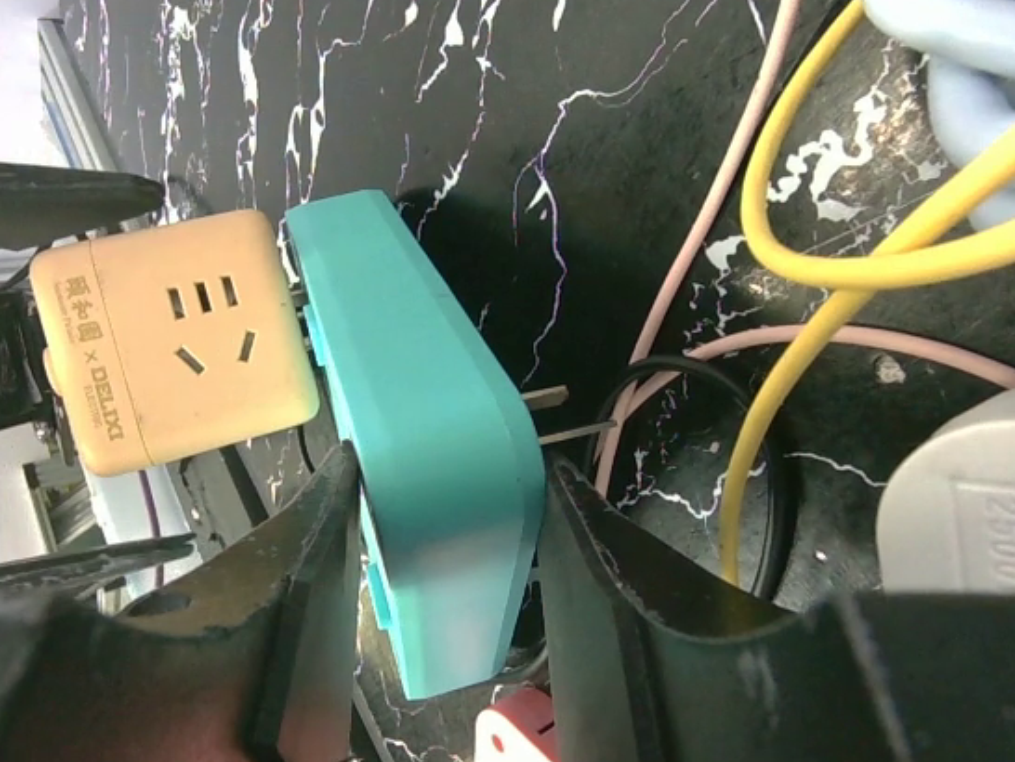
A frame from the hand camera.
(1) Would the beige socket cube near [173, 357] be too wide for fingers opened to 2 cm? Yes or no?
Solution: Yes.
(2) What horizontal direction, left or right, takes the beige socket cube near [173, 357] to the teal power strip in this picture?
Solution: Right.
(3) Is the teal power strip too wide to go between the gripper's fingers at their full opening of 7.2 cm? Yes or no?
Solution: No.
